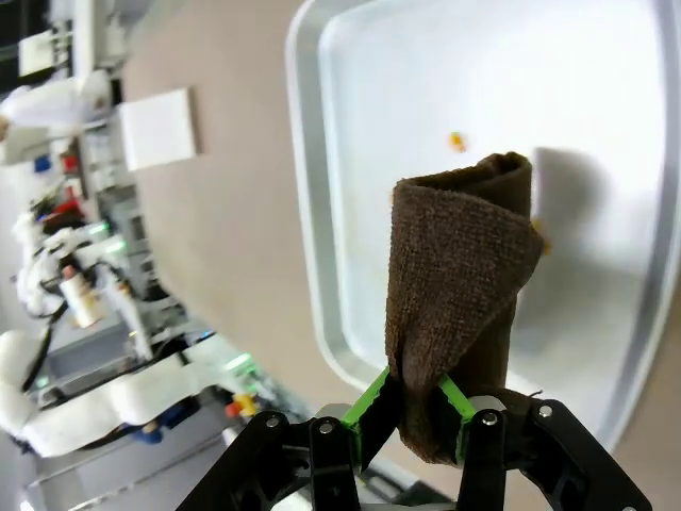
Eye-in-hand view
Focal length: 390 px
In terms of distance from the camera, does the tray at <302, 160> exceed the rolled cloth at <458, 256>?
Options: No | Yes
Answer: Yes
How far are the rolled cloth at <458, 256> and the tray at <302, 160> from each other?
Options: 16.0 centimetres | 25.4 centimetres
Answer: 25.4 centimetres
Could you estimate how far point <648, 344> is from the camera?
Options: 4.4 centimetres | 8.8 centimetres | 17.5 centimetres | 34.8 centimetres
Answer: 17.5 centimetres
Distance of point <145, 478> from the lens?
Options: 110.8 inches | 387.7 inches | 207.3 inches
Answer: 110.8 inches
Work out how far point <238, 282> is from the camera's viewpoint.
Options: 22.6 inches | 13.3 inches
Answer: 22.6 inches
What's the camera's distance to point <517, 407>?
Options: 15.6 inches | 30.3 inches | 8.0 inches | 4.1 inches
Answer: 4.1 inches
